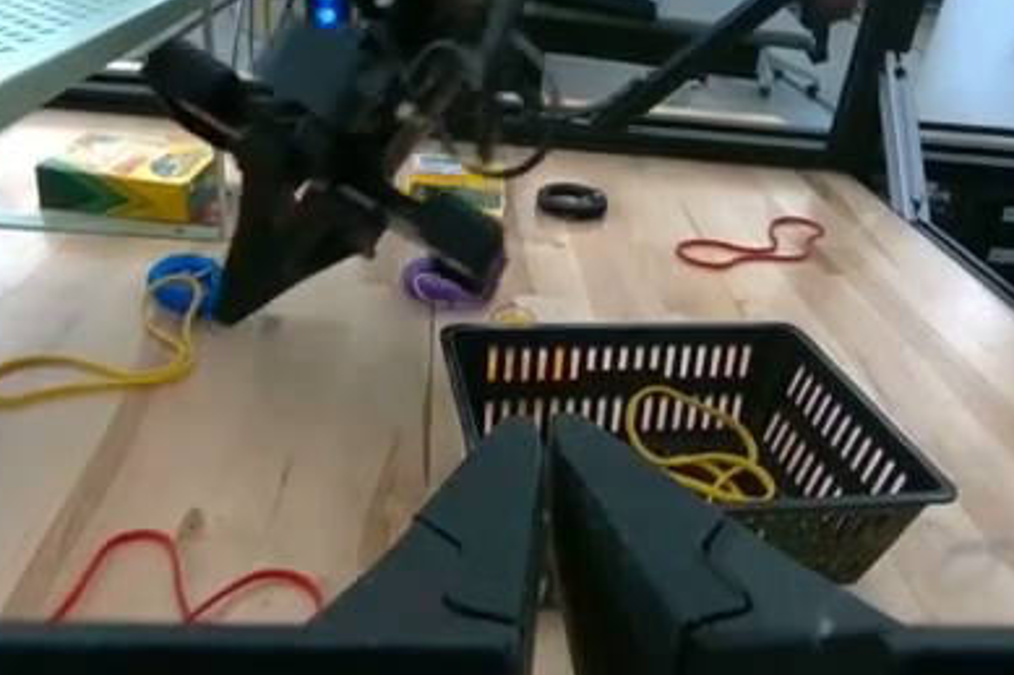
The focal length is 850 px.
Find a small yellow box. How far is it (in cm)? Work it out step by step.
Position in the image: (115, 175)
Opposite edges: (37, 167), (221, 190)
Apparent size = sqrt((221 - 37)^2 + (190 - 167)^2) = 185 px
True size ≈ 11.3 cm
Distance from the camera = focal length * true size / apparent size = 850 * 11.3 / 185 = 51.9 cm
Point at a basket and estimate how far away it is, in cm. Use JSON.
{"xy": [731, 355], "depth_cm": 36.4}
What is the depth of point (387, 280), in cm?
49.3
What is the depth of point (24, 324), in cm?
41.7
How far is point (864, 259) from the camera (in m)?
0.586
